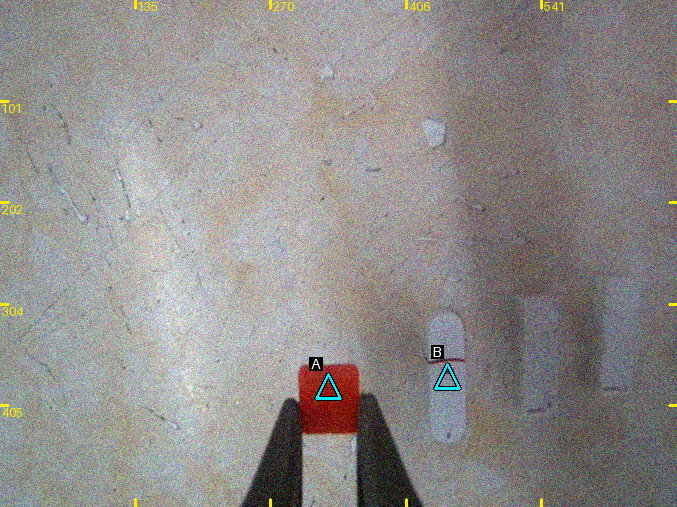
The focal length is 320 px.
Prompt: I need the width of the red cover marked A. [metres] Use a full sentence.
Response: The real-world width of the red cover marked A is close to 0.017 m.

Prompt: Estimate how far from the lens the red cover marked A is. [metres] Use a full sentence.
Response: Measured from the camera, the red cover marked A is 0.090 m away.

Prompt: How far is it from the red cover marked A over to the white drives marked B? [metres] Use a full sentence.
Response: The 3D distance between the red cover marked A and the white drives marked B comes to 0.088 m.

